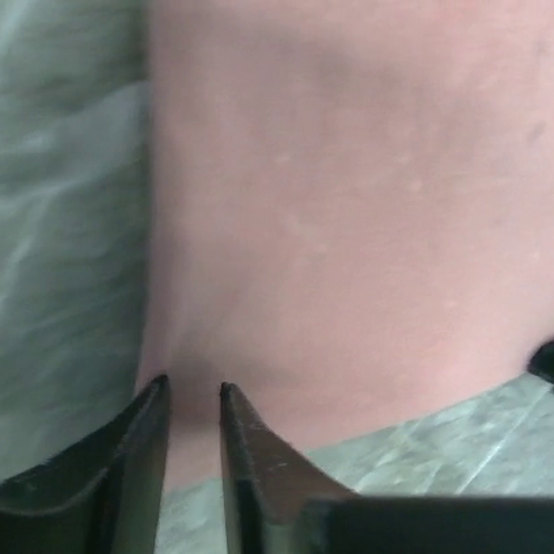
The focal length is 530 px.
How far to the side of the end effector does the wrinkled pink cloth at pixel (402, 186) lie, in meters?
0.060m right, approximately.
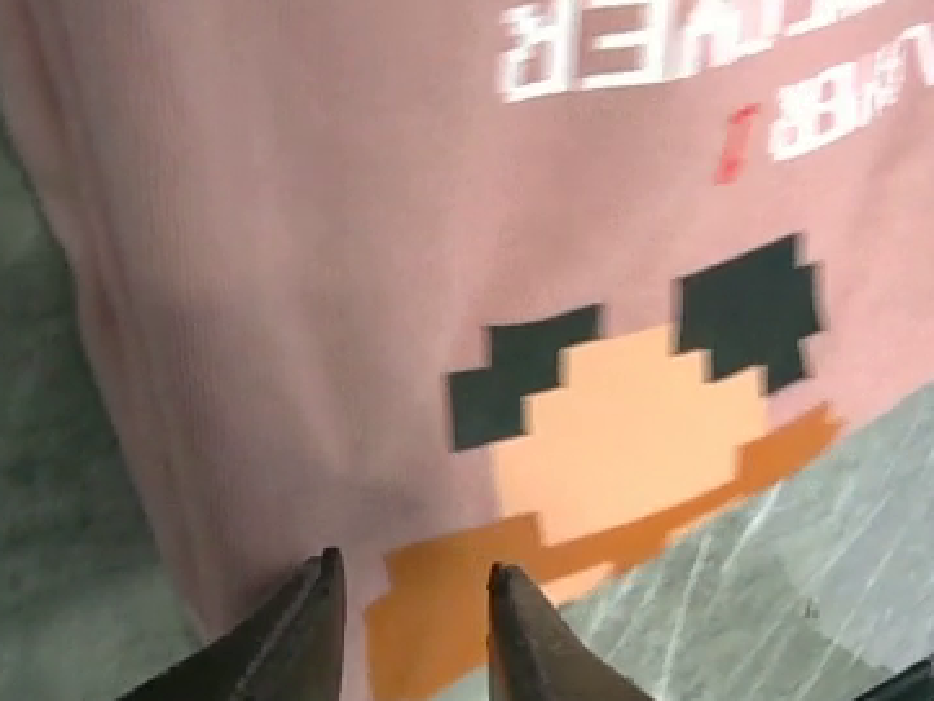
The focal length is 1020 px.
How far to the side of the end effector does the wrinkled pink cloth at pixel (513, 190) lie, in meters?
0.014m right, approximately.
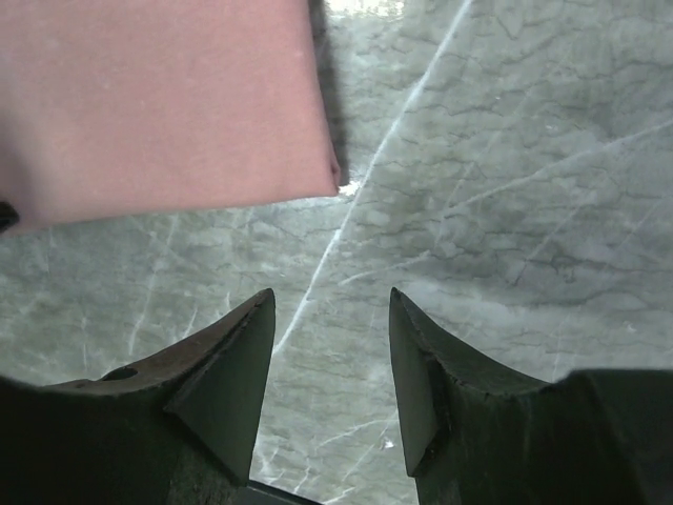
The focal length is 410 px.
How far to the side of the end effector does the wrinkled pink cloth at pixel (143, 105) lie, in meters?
0.082m left, approximately.
